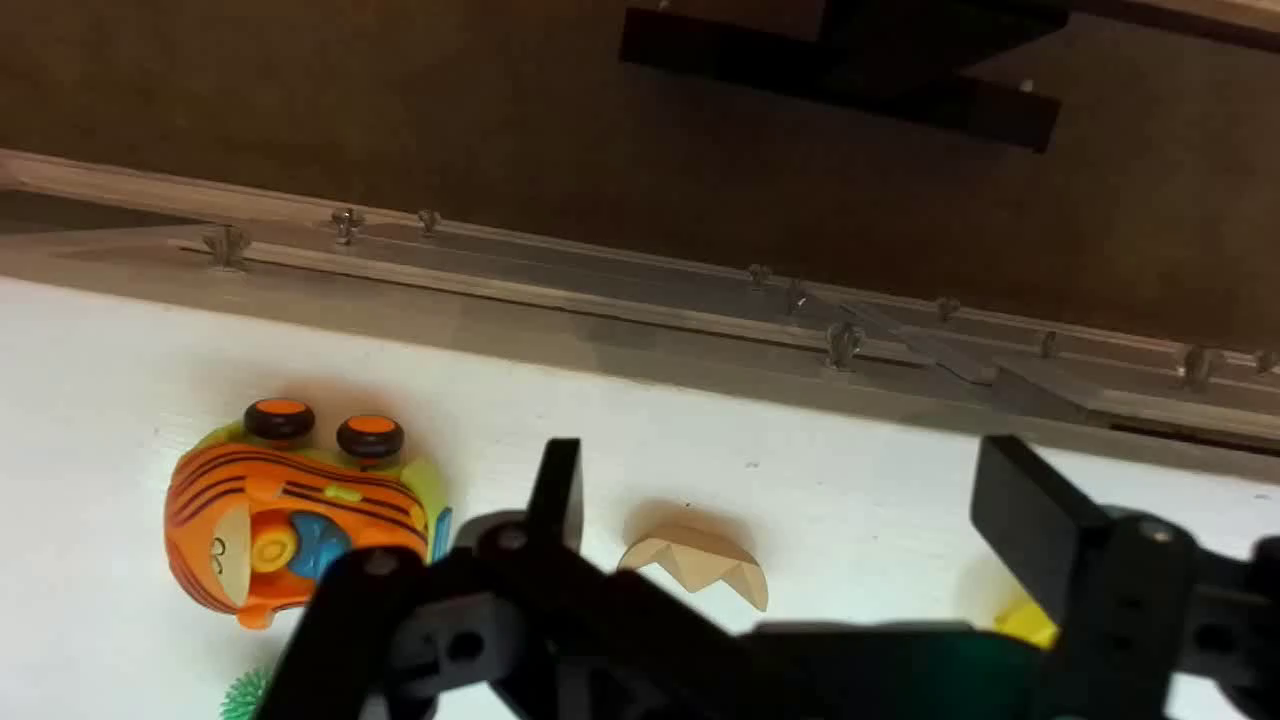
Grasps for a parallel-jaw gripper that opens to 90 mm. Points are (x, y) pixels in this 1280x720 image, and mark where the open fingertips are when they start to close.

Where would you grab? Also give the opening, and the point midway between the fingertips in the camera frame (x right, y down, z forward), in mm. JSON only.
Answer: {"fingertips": [[689, 596], [736, 521]], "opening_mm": 47, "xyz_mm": [35, 97, 366]}

